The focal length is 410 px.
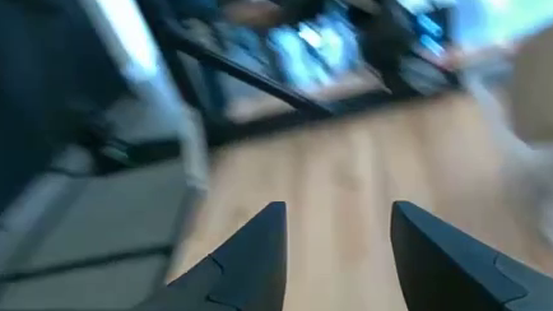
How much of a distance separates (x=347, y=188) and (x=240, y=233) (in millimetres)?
530

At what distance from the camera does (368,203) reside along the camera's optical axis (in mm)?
561

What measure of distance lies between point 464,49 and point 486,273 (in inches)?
33.22

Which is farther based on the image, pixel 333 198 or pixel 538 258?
pixel 333 198

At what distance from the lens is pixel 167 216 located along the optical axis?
70.5 centimetres

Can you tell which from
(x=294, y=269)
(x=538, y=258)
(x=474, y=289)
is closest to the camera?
(x=474, y=289)

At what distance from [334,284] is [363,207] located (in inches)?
4.98

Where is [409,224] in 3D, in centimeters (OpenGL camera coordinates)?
(2.9, -1.5, -9.0)

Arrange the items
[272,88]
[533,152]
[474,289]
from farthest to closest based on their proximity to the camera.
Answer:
[272,88] > [533,152] > [474,289]

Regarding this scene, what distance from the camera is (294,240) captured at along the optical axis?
1.820ft

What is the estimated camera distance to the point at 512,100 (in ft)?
1.305

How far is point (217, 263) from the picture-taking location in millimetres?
72

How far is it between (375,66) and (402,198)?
27.3 cm

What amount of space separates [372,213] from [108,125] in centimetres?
60.3

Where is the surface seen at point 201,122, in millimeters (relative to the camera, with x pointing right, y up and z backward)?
(-136, 60, -783)

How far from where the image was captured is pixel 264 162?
2.395 feet

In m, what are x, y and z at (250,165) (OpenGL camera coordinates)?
(-0.044, -0.017, -0.738)

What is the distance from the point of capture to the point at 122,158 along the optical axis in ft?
2.924

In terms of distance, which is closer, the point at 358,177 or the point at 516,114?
the point at 516,114

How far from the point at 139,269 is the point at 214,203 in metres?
0.148

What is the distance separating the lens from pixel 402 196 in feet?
1.798

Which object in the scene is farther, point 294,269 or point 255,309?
point 294,269

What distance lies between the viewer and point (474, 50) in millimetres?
785
